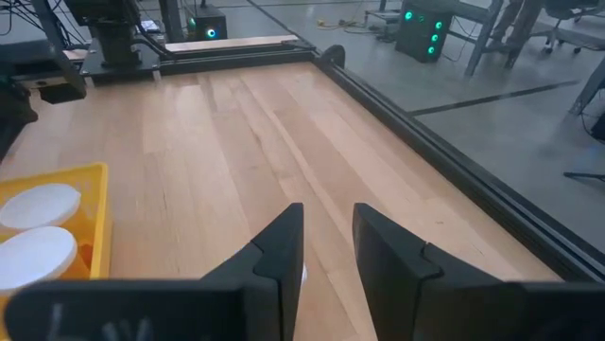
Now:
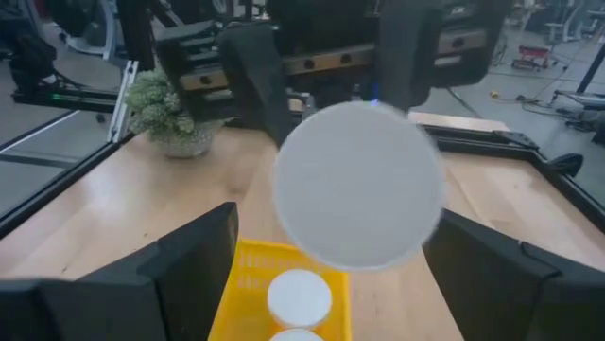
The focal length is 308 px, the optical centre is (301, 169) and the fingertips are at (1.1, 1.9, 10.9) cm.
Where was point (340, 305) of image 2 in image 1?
[95, 203]
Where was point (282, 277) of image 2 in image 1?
[19, 196]
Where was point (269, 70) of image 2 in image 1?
out of view
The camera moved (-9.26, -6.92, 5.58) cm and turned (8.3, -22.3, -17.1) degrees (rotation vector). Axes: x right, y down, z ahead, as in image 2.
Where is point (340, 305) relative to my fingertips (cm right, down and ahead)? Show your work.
Match in image 1: (95, 203)
Lens distortion: small
Corrected for the turn = (95, 203) rotated by (-8.3, 22.3, 17.1) degrees = (229, 203)
Parallax in x = 229 - 340 = -111 px
Pixels from centre = 229 - 301 = -72 px
Depth = (focal length * move right - pixels from centre * move ahead) / parallax = (308 * (-9.26) - (-72) * 5.58) / (-111) = (-2852.08 - (-401.76)) / (-111) = -2450.32 / (-111) = 22.1 cm
Right of the camera = (x - centre x) * depth / focal length = (340 - 301) * 22.1 / 308 = 2.8 cm
Down from the camera = (y - centre y) * depth / focal length = (305 - 169) * 22.1 / 308 = 9.8 cm
From the fingertips = (right, down, depth) - fingertips = (2.8, 9.8, 22.1) - (1.1, 1.9, 10.9) = (1.7, 7.9, 11.2) cm
Is that point where the fingertips would close? no
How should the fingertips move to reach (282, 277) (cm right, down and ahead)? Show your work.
Match in image 1: (19, 196)
Lens distortion: small
Corrected for the turn = (19, 196) rotated by (-8.3, 22.3, 17.1) degrees = (184, 179)
Parallax in x = 184 - 282 = -98 px
Pixels from centre = 184 - 301 = -117 px
Depth = (focal length * move right - pixels from centre * move ahead) / parallax = (308 * (-9.26) - (-117) * 5.58) / (-98) = (-2852.08 - (-652.86)) / (-98) = -2199.22 / (-98) = 22.4 cm
Right of the camera = (x - centre x) * depth / focal length = (282 - 301) * 22.4 / 308 = -1.4 cm
Down from the camera = (y - centre y) * depth / focal length = (277 - 169) * 22.4 / 308 = 7.9 cm
From the fingertips = (right, down, depth) - fingertips = (-1.4, 7.9, 22.4) - (1.1, 1.9, 10.9) = (-2.5, 6.0, 11.5) cm
Is that point where the fingertips would close? no
